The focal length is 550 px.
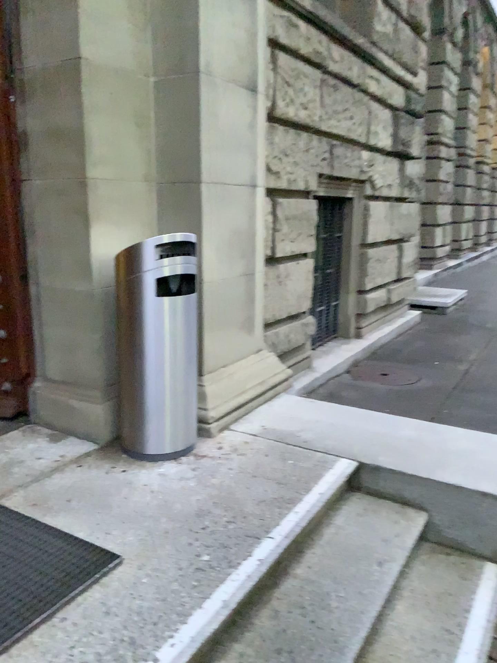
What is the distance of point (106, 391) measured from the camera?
271 centimetres

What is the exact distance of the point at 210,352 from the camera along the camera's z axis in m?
2.93

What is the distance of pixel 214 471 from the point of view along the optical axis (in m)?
2.49

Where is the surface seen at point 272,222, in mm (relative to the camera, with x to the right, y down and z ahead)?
(180, -749, 4066)

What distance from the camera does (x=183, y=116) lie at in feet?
9.10

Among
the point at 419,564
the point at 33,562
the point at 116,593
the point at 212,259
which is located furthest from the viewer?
the point at 212,259

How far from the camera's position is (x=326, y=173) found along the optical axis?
4.77 metres

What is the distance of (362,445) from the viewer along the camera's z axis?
2.75 m

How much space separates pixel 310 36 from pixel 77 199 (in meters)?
2.82

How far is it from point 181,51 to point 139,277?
1.20 m

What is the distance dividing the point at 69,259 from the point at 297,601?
1.83 meters

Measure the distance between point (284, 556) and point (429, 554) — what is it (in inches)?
28.7

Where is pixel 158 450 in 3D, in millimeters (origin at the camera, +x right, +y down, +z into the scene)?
(-417, 588, 2561)

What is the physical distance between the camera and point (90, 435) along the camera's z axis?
272 centimetres

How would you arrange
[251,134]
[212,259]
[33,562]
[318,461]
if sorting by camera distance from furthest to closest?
[251,134] → [212,259] → [318,461] → [33,562]

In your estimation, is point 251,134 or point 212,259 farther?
point 251,134

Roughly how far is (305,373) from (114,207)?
2786 mm

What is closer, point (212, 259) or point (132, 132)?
point (132, 132)

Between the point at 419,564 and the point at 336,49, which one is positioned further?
the point at 336,49

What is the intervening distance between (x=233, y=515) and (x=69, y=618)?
718 millimetres

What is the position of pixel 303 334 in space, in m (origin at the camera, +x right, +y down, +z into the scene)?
(0.49, 0.09, 4.84)

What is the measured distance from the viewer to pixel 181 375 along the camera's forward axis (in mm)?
2559

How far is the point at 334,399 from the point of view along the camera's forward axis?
4.59 meters
